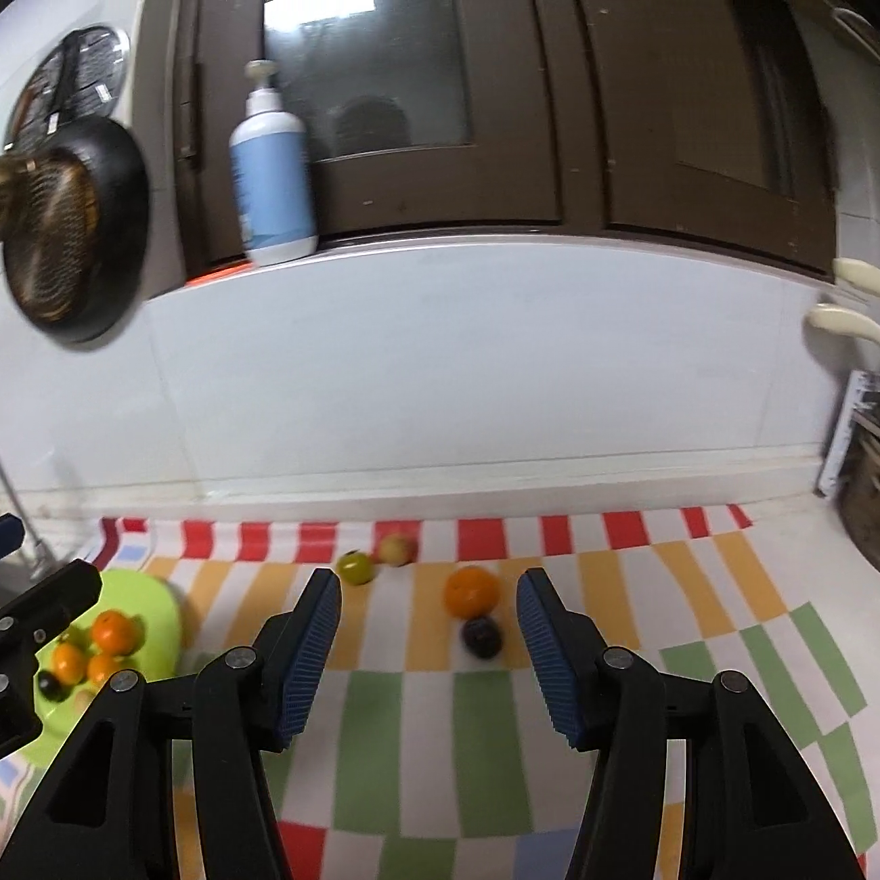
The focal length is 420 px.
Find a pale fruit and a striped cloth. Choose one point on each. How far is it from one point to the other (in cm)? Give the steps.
Pale fruit: at (396, 548), depth ≈ 34.3 cm
Striped cloth: at (403, 718), depth ≈ 22.7 cm
Gap across the image ≈ 9.0 cm
Depth gap = 34.3 - 22.7 = 11.6 cm
Distance = √(gap across the image² + depth gap²) = √(9.0² + 11.6²) = 14.7 cm
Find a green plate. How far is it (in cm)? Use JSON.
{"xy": [156, 596], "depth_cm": 29.7}
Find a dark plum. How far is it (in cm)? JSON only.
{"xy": [482, 636], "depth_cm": 25.5}
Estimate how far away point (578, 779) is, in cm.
17.6
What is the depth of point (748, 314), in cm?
28.2
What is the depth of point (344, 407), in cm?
34.3
